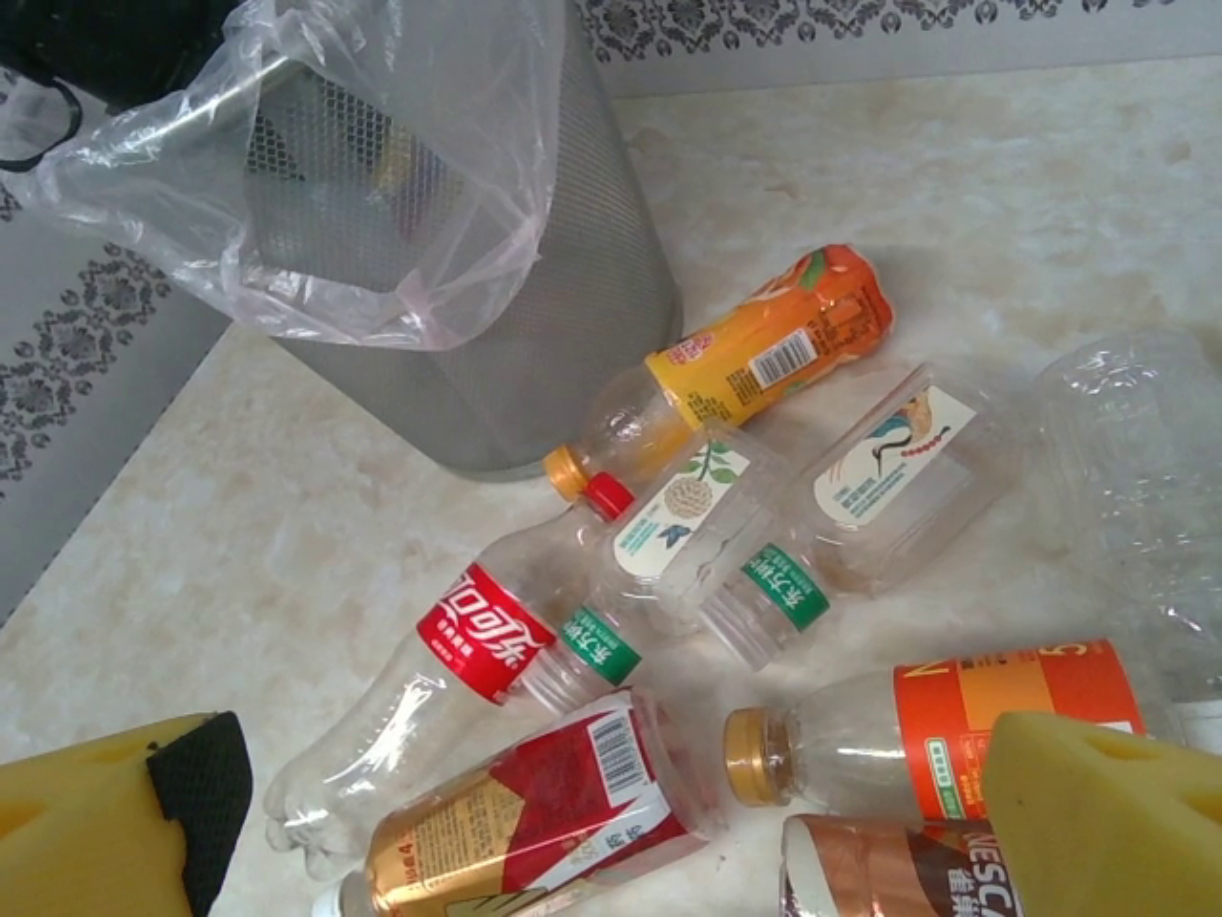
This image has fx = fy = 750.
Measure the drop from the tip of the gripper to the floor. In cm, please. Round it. 27
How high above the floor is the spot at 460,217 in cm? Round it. 21
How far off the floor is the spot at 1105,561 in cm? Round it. 0
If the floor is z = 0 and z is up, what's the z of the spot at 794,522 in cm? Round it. 5
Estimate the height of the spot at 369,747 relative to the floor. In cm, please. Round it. 4
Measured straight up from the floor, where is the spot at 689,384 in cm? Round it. 6
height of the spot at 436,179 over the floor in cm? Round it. 22
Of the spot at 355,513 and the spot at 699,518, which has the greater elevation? spot at 699,518
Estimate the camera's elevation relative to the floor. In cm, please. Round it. 36
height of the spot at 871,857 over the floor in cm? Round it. 6
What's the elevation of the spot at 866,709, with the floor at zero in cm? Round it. 5
